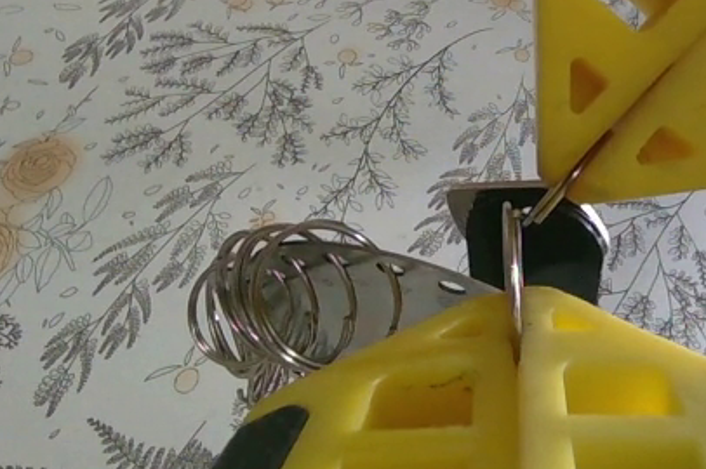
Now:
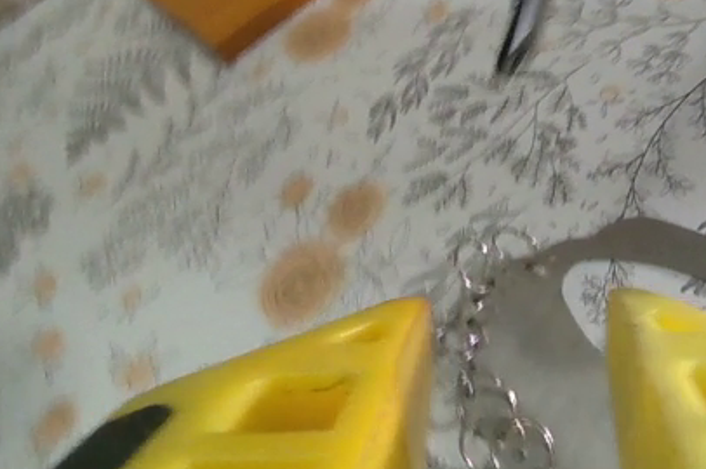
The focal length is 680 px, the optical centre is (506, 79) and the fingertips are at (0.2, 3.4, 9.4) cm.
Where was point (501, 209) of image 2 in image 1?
[224, 168]
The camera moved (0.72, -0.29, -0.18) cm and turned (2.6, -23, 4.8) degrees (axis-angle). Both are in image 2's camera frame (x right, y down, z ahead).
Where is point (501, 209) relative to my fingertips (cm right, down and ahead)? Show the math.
In image 1: (224, 168)
Lens distortion: small, but the parallax is too slight for a reliable depth
Depth ≈ 31.4 cm
Right of the camera = (x − centre x) × depth / focal length = (501 − 506) × 31.4 / 680 = -0.2 cm
Down from the camera = (y − centre y) × depth / focal length = (209 − 79) × 31.4 / 680 = 6.0 cm
Offset = (right, down, depth) − fingertips = (-0.2, 6.0, 31.4) − (0.2, 3.4, 9.4) = (-0.4, 2.6, 22.0) cm
If I closed now, would that point be between the fingertips? no
